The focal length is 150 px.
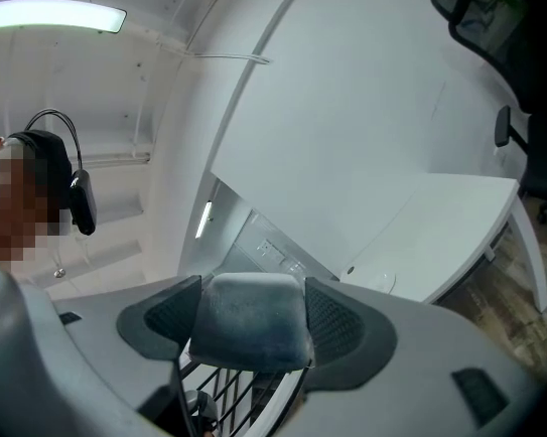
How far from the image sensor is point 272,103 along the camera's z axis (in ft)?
3.015

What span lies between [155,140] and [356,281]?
2.679 metres

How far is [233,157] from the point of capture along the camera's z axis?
119.9cm

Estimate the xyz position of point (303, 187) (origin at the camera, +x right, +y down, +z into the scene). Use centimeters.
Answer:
(20.9, -20.8, 102.6)

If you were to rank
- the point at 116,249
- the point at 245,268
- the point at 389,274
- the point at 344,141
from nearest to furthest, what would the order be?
the point at 389,274 → the point at 344,141 → the point at 116,249 → the point at 245,268

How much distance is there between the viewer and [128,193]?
6.502 ft

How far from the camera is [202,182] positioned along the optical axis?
4.690 ft

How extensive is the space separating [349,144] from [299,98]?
447 mm

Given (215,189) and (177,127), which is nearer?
(177,127)

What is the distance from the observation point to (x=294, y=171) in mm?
1020

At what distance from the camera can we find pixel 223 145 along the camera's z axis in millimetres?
1203

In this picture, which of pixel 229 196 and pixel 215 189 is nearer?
pixel 215 189

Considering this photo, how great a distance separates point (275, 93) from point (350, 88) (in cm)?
50.5

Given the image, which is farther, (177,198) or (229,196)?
(229,196)

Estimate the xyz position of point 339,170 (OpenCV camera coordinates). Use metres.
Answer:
(0.418, -0.289, 0.893)

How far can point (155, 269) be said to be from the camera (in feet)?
9.891

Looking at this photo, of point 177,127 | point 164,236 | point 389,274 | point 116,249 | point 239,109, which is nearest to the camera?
point 389,274

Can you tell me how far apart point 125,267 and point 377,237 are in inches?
212.52

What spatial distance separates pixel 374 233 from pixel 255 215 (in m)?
3.246

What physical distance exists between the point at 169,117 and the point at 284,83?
57.64 inches

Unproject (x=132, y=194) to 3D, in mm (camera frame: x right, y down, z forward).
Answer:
(-2561, -389, 2072)

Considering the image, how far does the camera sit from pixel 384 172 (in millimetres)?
784

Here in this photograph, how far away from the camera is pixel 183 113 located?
1.240 m
